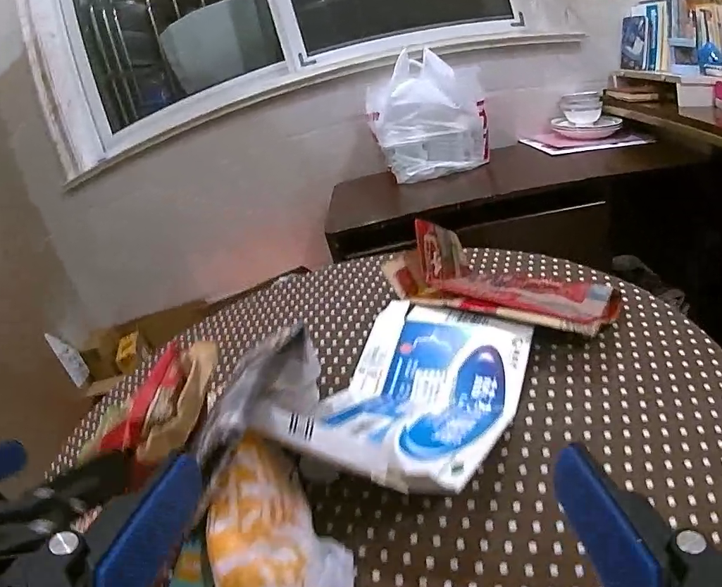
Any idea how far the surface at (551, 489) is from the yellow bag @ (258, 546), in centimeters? Estimated: 14.4 cm.
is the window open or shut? Looks shut
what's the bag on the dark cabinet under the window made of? It looks like thin white plastic.
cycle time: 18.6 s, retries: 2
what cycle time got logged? 18.6 s
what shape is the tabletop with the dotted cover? Round
